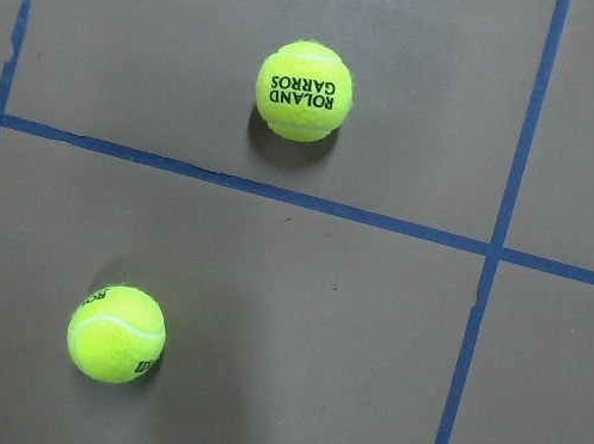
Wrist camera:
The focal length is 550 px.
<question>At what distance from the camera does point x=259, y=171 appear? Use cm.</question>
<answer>42.9 cm.</answer>
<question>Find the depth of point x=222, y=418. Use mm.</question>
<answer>425 mm.</answer>
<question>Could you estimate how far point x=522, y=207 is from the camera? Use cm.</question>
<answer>43.4 cm.</answer>
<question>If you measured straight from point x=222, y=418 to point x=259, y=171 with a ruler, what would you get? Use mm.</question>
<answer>195 mm.</answer>
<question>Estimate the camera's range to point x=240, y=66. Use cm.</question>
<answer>43.1 cm.</answer>
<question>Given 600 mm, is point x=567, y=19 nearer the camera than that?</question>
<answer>Yes.</answer>
